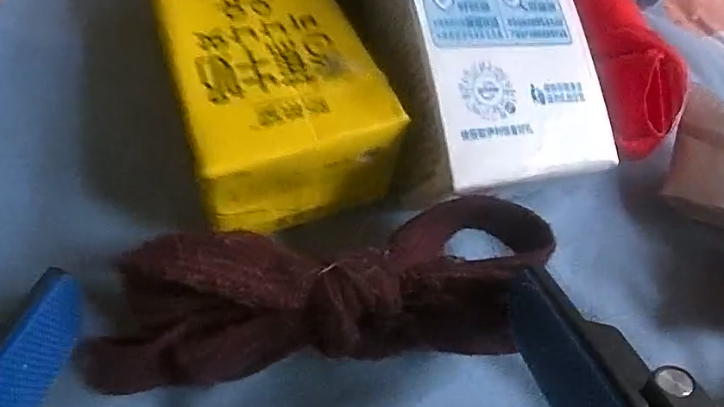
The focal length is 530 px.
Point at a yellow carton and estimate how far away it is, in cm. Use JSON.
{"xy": [263, 58], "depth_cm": 13.1}
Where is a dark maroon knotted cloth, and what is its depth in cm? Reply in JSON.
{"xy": [328, 303], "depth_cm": 10.6}
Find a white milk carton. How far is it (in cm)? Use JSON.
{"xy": [483, 15], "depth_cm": 12.7}
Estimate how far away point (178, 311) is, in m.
0.11
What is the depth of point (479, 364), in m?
0.12
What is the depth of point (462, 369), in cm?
12.2
